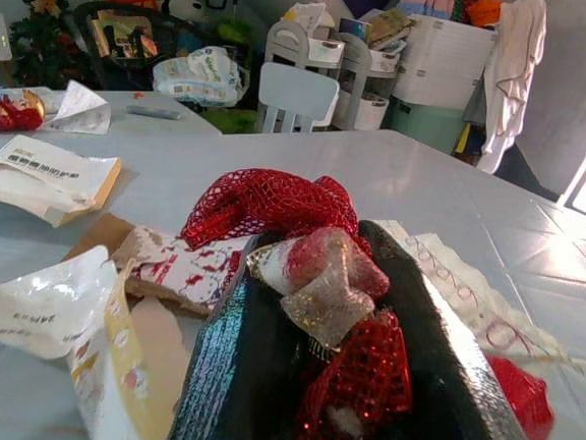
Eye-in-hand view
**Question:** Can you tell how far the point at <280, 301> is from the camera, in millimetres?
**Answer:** 65 mm

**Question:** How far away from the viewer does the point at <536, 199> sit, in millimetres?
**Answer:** 640 mm

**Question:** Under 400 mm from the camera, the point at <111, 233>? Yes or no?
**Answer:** Yes

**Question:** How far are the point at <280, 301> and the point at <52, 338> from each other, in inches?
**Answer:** 7.7 in

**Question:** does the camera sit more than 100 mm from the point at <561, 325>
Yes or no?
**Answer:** Yes

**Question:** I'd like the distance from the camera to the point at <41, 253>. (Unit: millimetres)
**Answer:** 277 mm

